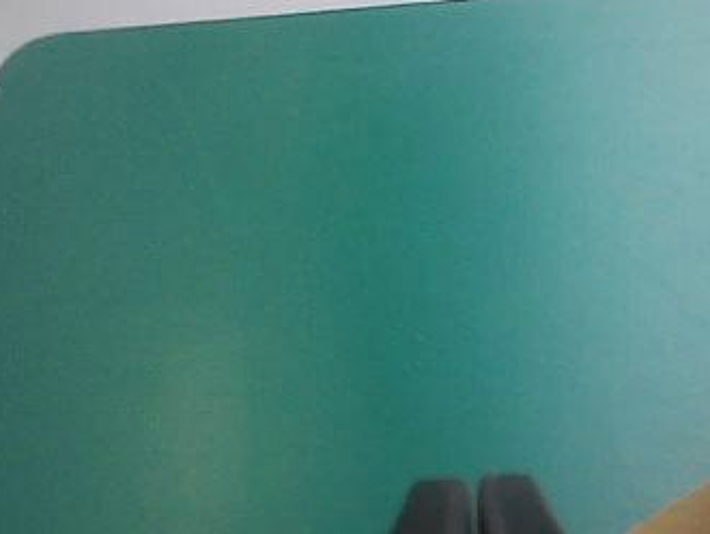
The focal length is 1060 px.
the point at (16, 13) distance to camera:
219.7 centimeters.
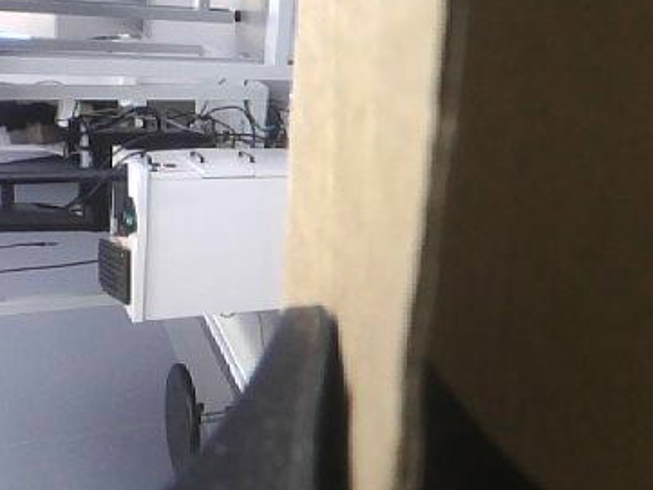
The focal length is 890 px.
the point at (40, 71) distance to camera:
277.3 centimeters.
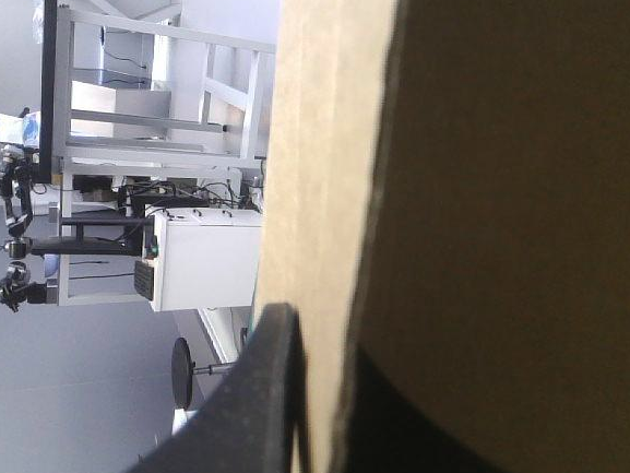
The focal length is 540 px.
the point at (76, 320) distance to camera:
387.4 centimeters.
